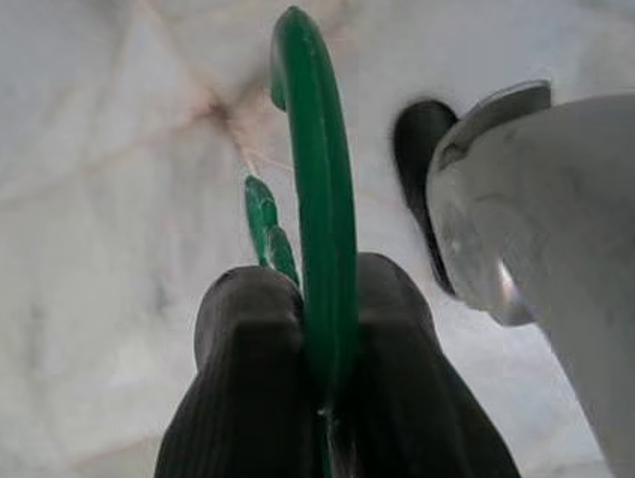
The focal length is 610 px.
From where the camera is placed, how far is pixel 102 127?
63.2 cm

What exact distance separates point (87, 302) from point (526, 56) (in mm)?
530

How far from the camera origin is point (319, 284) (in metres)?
0.068

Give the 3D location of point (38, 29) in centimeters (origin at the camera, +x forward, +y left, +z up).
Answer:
(61.3, 29.1, 21.8)

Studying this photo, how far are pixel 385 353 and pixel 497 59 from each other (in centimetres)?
56.9

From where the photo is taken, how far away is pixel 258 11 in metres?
0.593

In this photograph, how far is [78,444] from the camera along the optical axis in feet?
2.442

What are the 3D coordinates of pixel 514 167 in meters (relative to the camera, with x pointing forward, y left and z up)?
(0.208, -0.065, 0.023)

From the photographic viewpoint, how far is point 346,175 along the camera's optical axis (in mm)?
71

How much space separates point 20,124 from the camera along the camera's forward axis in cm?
63.8

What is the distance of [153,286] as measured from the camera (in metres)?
0.674

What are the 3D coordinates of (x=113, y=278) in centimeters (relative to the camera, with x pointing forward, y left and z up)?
(67.6, 23.4, -4.6)

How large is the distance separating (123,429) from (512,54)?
0.602m

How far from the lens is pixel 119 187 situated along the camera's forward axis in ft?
2.125

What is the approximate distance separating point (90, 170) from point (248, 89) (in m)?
0.195

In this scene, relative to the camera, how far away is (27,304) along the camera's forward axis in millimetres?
698

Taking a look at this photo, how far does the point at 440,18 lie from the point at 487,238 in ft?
1.309

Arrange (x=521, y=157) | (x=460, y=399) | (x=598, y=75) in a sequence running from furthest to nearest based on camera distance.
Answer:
(x=598, y=75) → (x=521, y=157) → (x=460, y=399)

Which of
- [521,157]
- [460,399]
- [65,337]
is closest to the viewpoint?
[460,399]

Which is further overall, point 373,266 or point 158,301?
point 158,301

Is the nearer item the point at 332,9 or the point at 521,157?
the point at 521,157

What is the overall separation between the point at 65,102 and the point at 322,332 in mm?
642

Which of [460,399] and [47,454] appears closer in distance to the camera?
[460,399]
